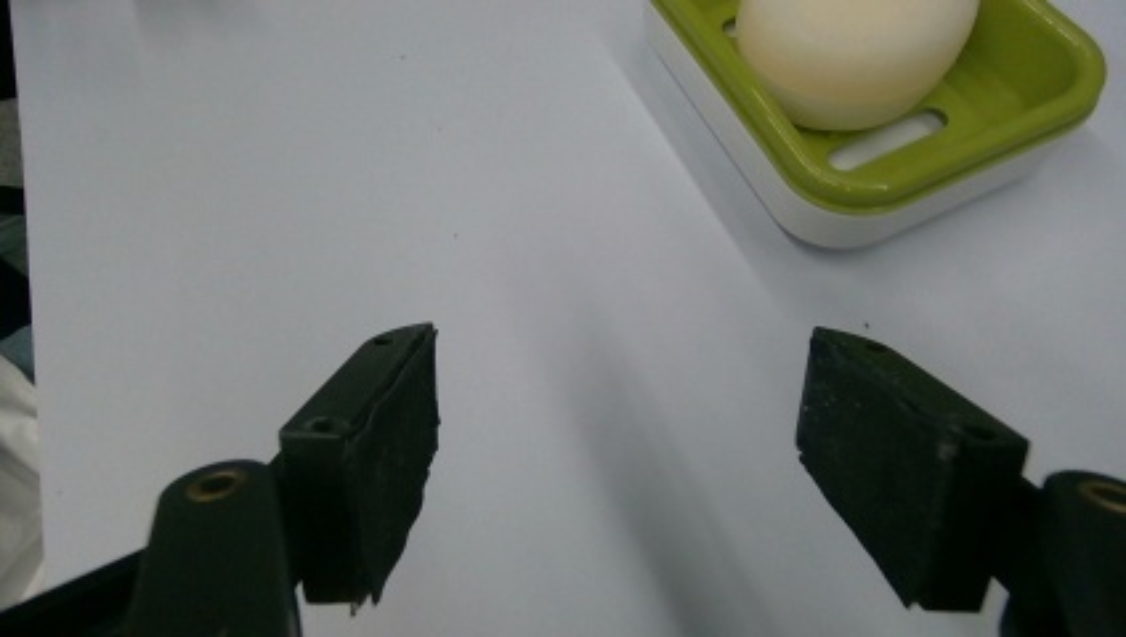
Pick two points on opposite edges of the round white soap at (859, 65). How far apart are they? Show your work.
Actual size ≈ 5.7 cm
Edges: (750, 65), (952, 65)
Size in the image = 952 − 750 = 202 px
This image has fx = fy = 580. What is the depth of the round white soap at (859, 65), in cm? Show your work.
Distance = focal length × actual size ÷ size in the image = 580 × 5.7 ÷ 202 = 16.4 cm
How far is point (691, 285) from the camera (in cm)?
18.6
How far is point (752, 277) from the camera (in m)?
0.184
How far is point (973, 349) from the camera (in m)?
0.164
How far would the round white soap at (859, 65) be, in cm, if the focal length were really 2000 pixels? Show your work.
Distance = focal length × actual size ÷ size in the image = 2000 × 5.7 ÷ 202 = 56.4 cm
